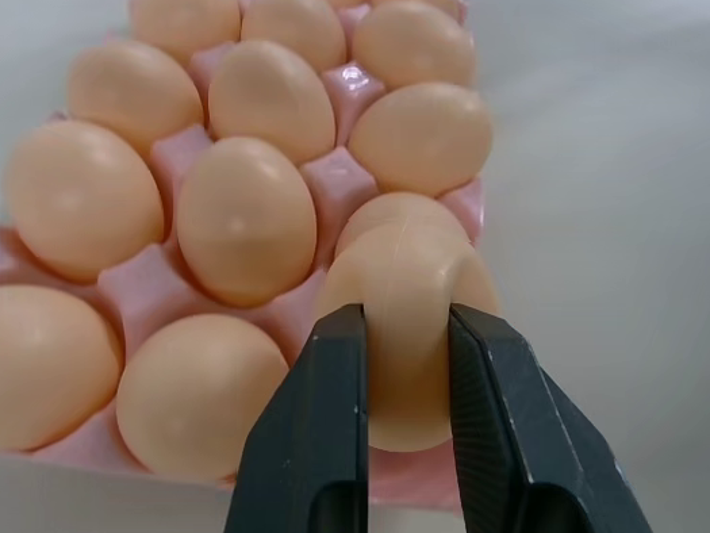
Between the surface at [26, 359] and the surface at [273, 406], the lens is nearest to the surface at [273, 406].
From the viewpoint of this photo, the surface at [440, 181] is 16.9 cm away.
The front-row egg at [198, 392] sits 11.8 cm from the camera.
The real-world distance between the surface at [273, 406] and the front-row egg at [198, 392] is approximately 5.5 cm.
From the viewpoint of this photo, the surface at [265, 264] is 14.2 cm away.
